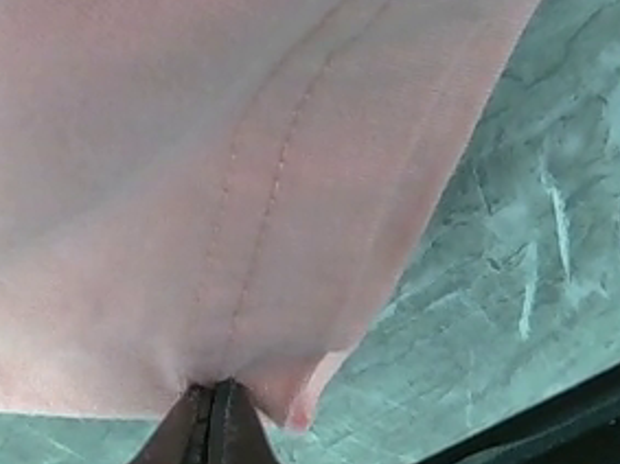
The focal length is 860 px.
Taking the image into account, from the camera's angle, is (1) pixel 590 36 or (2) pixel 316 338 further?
(2) pixel 316 338

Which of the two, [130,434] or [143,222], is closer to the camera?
[143,222]

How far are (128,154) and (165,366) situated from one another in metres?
0.04

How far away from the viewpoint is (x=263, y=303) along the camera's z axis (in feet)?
0.43

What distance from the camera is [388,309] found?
0.14 meters

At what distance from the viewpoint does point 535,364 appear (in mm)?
167

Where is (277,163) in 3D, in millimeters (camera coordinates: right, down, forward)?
(-5, -9, 117)

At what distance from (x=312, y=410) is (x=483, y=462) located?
54 mm

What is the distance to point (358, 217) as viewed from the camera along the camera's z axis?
0.12m

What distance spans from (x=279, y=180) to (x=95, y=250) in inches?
1.10

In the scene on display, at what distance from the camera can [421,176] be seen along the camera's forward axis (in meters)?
0.12

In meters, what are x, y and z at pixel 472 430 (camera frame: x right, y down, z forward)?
(0.033, 0.041, 0.177)

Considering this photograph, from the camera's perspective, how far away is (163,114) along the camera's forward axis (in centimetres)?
10.6

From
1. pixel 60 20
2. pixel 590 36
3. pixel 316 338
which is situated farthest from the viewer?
pixel 316 338

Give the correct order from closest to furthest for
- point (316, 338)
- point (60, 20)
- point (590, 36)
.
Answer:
point (60, 20), point (590, 36), point (316, 338)

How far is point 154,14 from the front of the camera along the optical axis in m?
0.10

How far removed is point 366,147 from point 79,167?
0.124ft

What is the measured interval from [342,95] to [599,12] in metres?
0.04

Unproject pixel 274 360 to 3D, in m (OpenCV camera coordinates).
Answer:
(-0.006, 0.021, 0.139)

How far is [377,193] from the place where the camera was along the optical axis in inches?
4.83

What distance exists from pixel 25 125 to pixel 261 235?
0.04 metres

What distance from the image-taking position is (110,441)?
0.15m

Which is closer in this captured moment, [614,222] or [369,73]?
[369,73]
